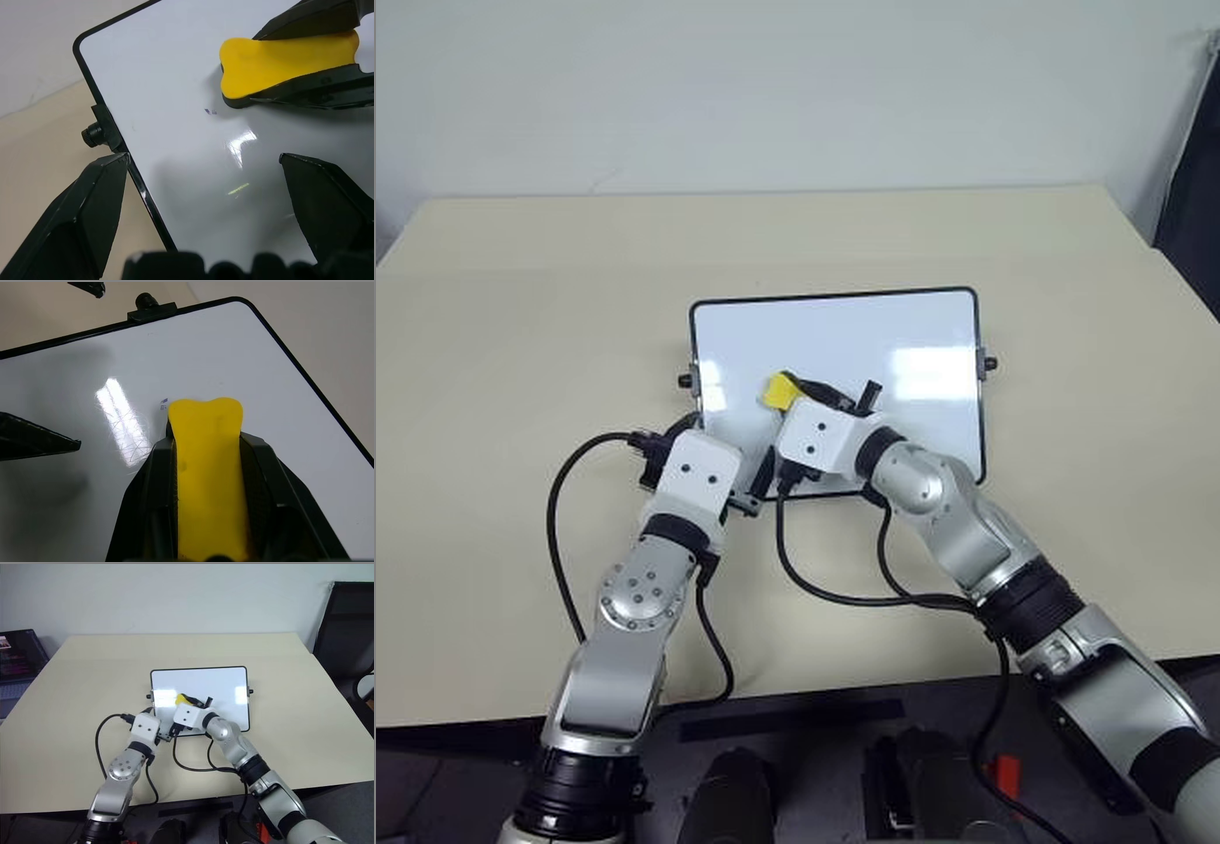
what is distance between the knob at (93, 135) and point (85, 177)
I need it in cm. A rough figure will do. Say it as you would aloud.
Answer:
Seven centimetres
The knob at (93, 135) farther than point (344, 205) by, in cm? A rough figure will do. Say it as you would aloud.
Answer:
Seven centimetres
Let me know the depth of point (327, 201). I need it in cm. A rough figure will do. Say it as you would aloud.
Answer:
Seven centimetres
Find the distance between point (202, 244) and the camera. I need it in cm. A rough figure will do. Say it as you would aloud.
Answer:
Eleven centimetres
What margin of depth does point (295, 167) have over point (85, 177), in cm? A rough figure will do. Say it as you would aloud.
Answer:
Two centimetres
